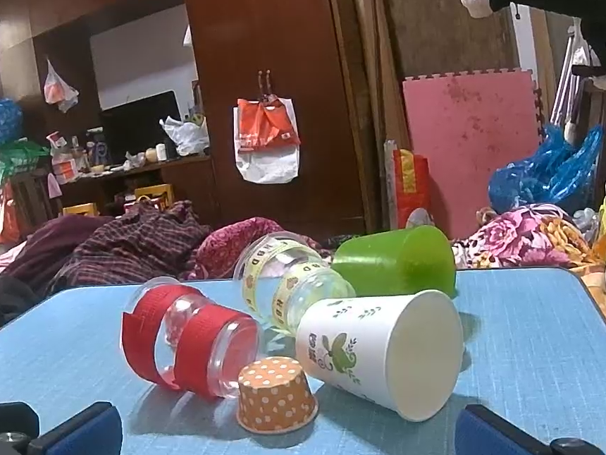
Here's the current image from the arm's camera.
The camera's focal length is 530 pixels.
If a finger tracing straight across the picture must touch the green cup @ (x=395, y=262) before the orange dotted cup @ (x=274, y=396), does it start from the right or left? right
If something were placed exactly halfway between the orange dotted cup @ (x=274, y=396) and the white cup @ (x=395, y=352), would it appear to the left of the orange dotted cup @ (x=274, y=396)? no
